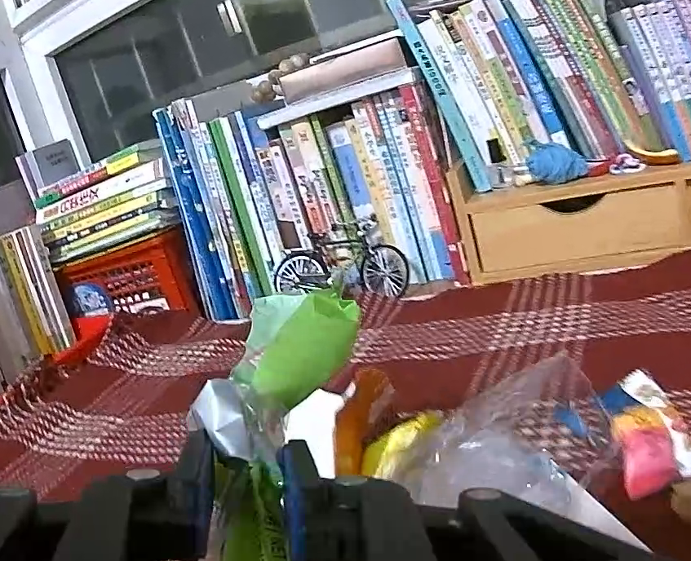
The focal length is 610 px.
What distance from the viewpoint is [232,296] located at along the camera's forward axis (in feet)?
2.639

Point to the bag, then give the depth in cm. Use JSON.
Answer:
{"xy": [507, 444], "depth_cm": 27.1}

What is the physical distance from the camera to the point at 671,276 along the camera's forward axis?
20.48 inches

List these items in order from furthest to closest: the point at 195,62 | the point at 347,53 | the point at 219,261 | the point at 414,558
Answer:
the point at 195,62 > the point at 219,261 > the point at 347,53 > the point at 414,558

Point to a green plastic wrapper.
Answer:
(303, 346)

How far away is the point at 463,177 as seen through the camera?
26.69 inches

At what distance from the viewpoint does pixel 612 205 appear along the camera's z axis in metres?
0.604

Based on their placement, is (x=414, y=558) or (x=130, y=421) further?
(x=130, y=421)

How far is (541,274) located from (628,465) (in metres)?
0.361

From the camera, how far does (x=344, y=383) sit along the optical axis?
51.8 cm

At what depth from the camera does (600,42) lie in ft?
1.983

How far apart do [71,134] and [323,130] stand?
2.012 ft

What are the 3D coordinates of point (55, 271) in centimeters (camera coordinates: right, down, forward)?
(-43.9, -1.7, 85.4)

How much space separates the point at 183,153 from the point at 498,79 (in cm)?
39.9

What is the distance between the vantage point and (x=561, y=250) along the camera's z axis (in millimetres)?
636

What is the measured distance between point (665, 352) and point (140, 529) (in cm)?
43.1

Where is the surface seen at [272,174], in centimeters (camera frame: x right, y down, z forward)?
(-8.9, -13.4, 75.5)

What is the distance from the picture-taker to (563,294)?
0.562m

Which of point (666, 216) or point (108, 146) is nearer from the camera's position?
point (666, 216)
